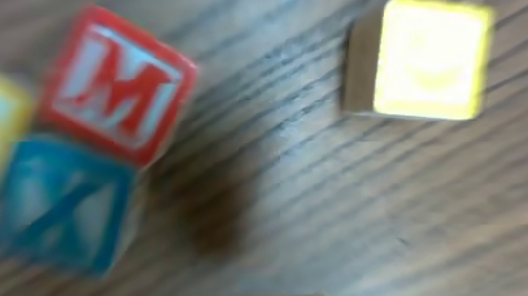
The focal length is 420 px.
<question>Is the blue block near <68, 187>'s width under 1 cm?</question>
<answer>nope</answer>
